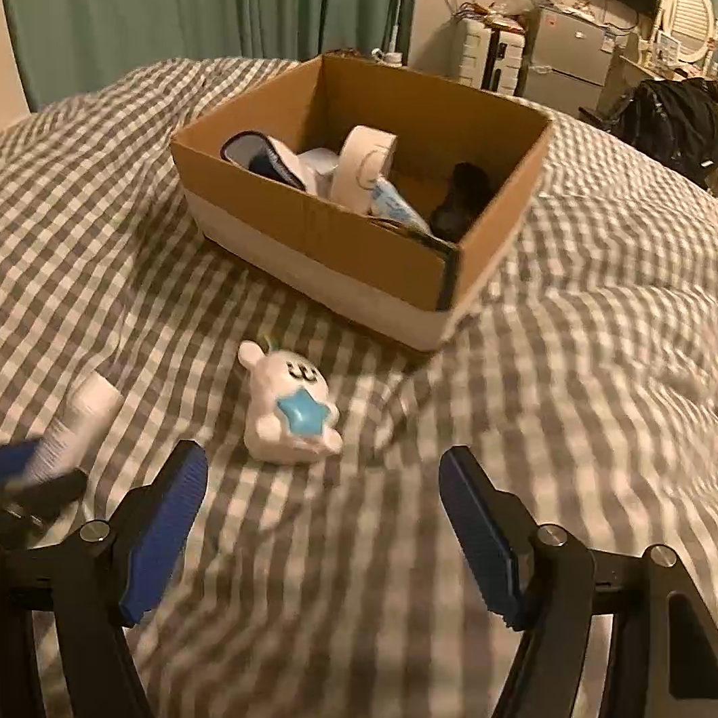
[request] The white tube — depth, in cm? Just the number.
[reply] 16.5
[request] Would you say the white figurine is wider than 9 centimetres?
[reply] no
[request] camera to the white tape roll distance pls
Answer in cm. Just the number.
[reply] 27.3
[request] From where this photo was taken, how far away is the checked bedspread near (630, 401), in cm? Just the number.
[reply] 16.3
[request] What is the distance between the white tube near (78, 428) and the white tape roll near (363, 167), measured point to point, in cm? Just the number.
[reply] 23.8
